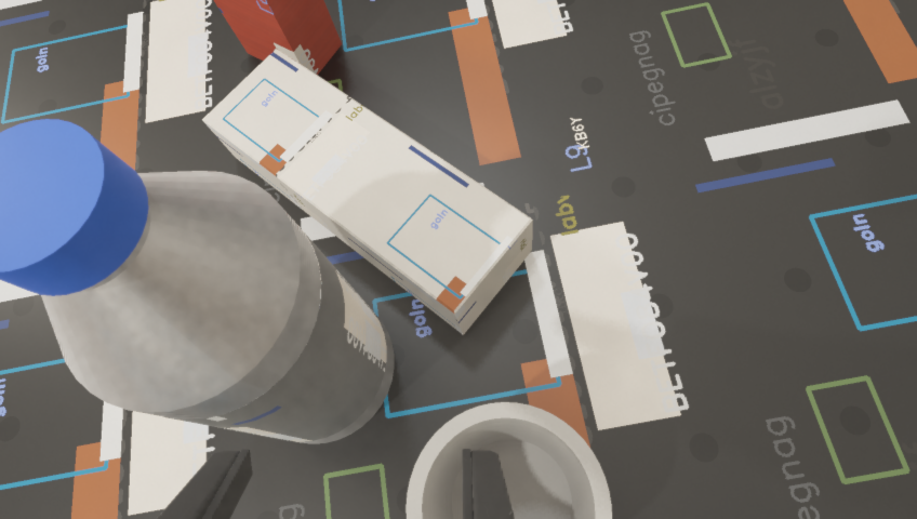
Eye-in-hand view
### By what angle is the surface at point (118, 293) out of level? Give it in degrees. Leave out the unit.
59

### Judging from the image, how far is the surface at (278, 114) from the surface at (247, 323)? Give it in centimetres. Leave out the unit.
15

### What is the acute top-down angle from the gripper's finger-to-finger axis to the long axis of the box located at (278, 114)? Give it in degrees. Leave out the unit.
39

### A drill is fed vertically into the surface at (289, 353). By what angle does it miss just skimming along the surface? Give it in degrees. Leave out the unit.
0

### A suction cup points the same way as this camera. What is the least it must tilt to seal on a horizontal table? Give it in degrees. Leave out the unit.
22

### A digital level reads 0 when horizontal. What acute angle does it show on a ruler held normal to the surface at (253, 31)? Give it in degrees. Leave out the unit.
0

